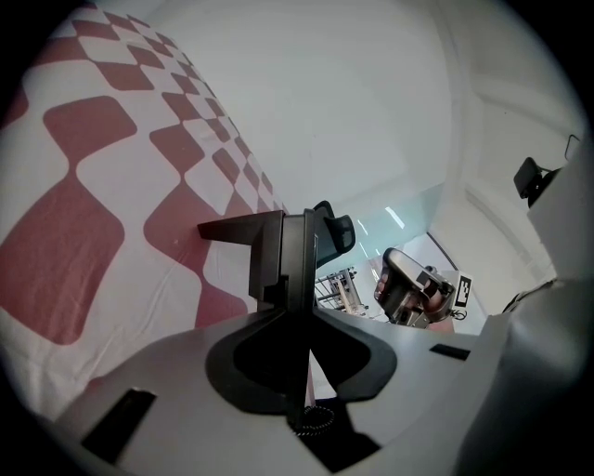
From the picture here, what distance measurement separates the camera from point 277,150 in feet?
2.910

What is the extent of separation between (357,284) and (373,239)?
1.690 metres

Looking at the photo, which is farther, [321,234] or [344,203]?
[344,203]

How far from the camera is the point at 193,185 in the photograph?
0.454 feet

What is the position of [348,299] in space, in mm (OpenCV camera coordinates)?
(997, 1130, 2456)

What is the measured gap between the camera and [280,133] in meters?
0.807

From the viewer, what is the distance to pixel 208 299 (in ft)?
0.352

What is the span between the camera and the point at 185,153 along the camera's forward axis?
0.135 metres

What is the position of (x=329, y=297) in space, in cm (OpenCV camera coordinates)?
(69.4, 119.1, 278.4)

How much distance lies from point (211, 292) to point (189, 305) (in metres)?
0.026

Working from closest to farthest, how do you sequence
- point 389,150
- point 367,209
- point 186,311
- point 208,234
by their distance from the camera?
1. point 186,311
2. point 208,234
3. point 389,150
4. point 367,209

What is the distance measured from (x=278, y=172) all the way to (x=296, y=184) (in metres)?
0.173

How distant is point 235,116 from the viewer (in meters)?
0.685

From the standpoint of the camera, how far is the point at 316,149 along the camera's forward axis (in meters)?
0.907

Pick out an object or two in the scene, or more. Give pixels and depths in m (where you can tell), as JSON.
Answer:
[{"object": "red-and-white checked cloth", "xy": [94, 185]}, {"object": "telephone handset", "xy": [276, 248], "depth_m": 0.103}]

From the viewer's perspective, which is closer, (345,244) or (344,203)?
(345,244)

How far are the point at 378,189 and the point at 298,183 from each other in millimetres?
756

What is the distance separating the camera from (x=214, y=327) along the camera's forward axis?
0.062m
